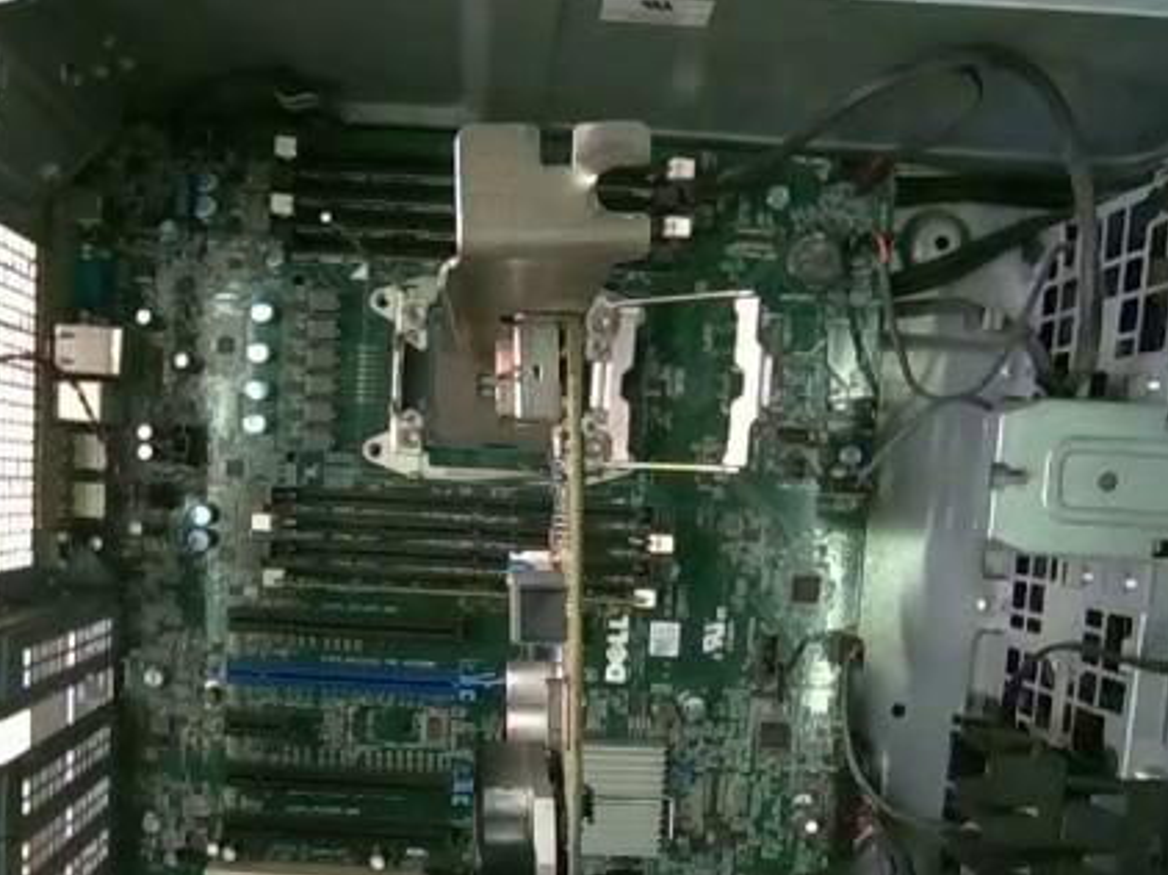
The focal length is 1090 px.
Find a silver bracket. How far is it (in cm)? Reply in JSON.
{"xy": [1091, 477], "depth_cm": 33.6}
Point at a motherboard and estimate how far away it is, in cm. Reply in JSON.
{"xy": [327, 510], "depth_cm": 41.6}
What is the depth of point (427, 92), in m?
0.378
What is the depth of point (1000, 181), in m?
0.415
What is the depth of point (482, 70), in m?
0.350
